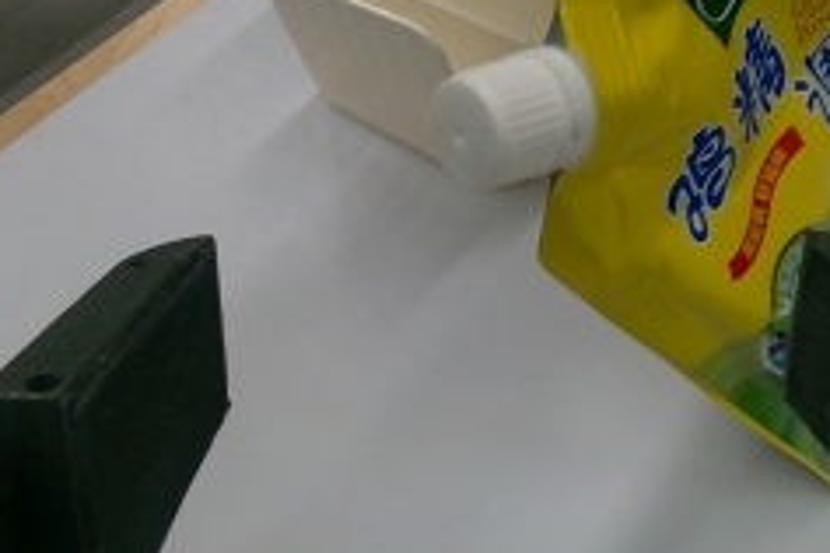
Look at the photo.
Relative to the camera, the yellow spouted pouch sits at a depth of 17 cm.
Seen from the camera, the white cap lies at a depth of 12 cm.
